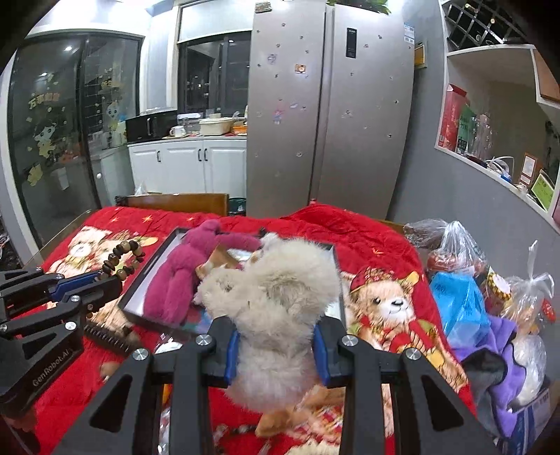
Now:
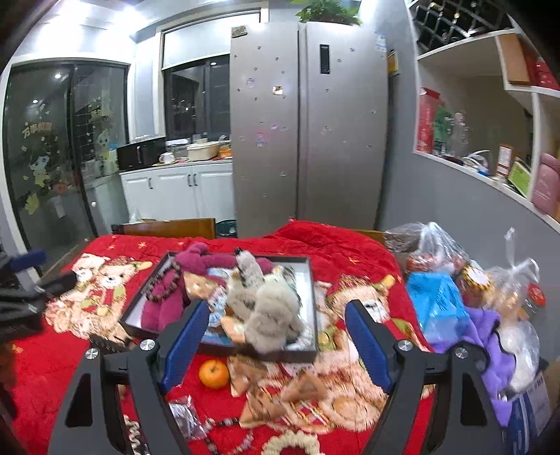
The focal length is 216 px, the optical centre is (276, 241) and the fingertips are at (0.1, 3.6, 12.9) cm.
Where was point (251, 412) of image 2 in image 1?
[271, 420]
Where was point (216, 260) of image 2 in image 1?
[233, 241]
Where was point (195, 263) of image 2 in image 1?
[209, 242]
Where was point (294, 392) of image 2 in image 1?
[317, 397]
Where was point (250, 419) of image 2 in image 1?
[268, 427]
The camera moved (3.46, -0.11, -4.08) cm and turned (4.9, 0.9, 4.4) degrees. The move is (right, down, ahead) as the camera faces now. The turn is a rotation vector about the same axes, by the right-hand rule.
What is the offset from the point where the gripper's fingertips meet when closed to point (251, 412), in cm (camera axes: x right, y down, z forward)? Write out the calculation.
Same point in image 1: (271, 420)
Lens distortion: too large to triangulate
Depth by eye ≈ 17.9 cm
Right of the camera ≈ -2.6 cm
Down from the camera ≈ 18.7 cm
Offset = (right, down, depth) - fingertips = (-2.6, 18.7, 17.9) - (0.1, 3.6, 12.9) = (-2.7, 15.1, 5.0) cm
If I closed now, would that point be between the fingertips? no
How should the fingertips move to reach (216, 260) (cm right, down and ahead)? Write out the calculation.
Same point in image 1: (233, 241)
Lens distortion: too large to triangulate
Depth by eye ≈ 36.3 cm
Right of the camera ≈ -10.3 cm
Down from the camera ≈ 3.3 cm
Offset = (right, down, depth) - fingertips = (-10.3, 3.3, 36.3) - (0.1, 3.6, 12.9) = (-10.4, -0.3, 23.4) cm
If I closed now, would that point be between the fingertips? no
